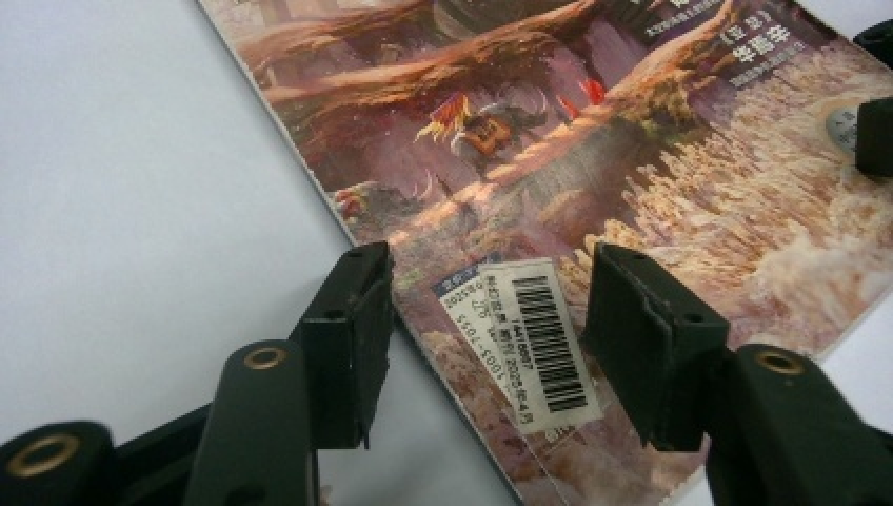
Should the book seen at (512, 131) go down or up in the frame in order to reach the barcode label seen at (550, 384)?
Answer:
Down.
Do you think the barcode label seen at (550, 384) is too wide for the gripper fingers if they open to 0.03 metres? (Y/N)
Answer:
N.
